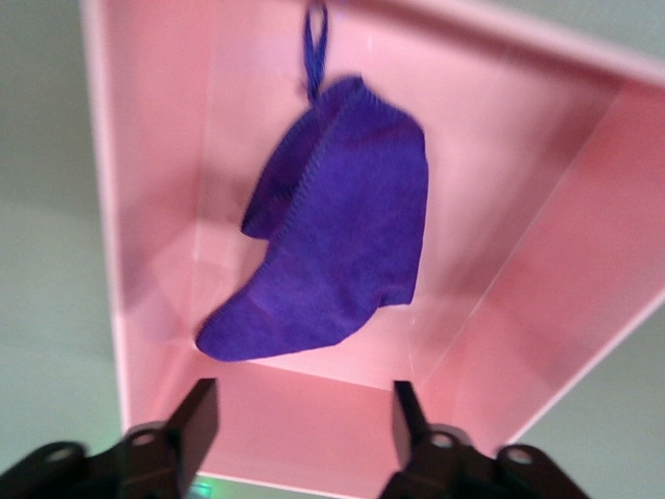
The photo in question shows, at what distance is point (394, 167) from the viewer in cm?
22.3

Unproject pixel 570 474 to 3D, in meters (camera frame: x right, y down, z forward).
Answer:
(0.283, 0.268, 0.478)

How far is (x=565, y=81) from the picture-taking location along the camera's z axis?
0.714ft

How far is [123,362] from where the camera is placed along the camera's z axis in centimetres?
21.8

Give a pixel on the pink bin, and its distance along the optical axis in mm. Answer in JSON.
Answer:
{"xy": [562, 260], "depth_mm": 234}

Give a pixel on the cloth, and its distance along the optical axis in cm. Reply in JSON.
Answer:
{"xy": [333, 230], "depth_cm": 23.6}

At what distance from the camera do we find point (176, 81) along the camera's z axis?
18.0cm

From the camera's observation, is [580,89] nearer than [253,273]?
Yes

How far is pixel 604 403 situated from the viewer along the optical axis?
1.285 ft

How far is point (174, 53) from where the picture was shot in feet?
0.56

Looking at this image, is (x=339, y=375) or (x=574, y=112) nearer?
(x=574, y=112)

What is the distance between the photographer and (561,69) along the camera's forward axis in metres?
0.21

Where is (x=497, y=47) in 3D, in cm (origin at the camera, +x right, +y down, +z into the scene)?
(8.5, -10.7, 20.9)

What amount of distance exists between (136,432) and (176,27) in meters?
0.15

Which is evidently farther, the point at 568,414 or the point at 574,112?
the point at 568,414

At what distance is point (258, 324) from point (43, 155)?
0.616 feet

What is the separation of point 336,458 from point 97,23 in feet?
1.06

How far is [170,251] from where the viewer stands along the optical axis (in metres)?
0.24

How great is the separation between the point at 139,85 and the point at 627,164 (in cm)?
22.9
